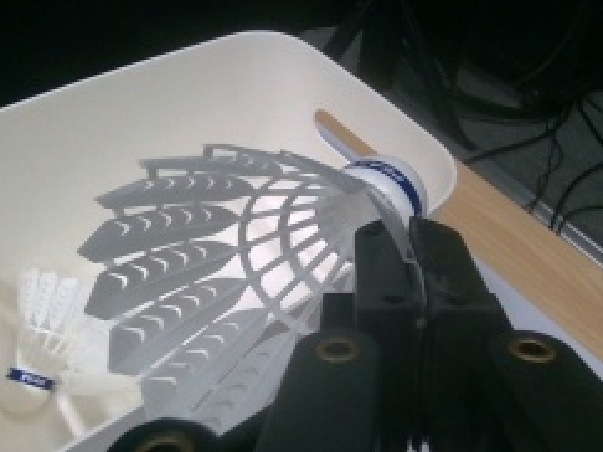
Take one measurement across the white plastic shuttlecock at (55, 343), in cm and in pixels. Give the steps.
Real size: about 7.2 cm
Edges: (38, 272), (67, 390)
Size in the image = sqrt((67 - 38)^2 + (390 - 272)^2) = 122 px
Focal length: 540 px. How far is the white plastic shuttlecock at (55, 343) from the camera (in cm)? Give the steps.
Depth = focal length * real size / size in the image = 540 * 7.2 / 122 = 31.9 cm
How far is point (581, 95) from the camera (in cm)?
174.0
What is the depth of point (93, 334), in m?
0.316
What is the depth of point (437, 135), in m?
1.512
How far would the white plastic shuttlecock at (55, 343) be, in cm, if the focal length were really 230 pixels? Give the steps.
Depth = focal length * real size / size in the image = 230 * 7.2 / 122 = 13.6 cm
